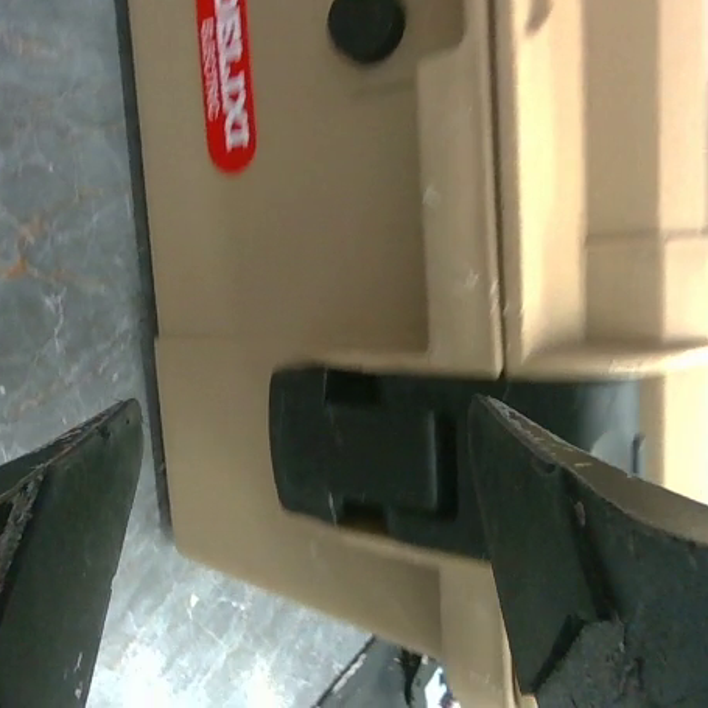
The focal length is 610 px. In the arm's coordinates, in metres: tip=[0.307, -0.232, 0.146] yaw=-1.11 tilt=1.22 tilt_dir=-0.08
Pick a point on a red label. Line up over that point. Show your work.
Red label: at (221, 14)
Spot straight below the gripper: (13, 403)
Error right in the picture ≈ 0.034 m
Error up in the picture ≈ 0.142 m
Picture right, in the arm's axes = (cos(yaw), sin(yaw)) = (cos(-1.11), sin(-1.11)) = (0.445, -0.896)
Picture up, in the arm's axes = (-sin(yaw), cos(yaw)) = (0.896, 0.445)
Move = error right × picture right + error up × picture up = 0.034 × (0.445, -0.896) + 0.142 × (0.896, 0.445) = (0.142, 0.033) m
New position = tip + move = (0.307, -0.232) + (0.142, 0.033) = (0.449, -0.199) m
Length of the move = √(0.142² + 0.033²) = 0.146 m
Lined up to begin with (within 0.02 m)? 0.146 ≥ 0.02, so no
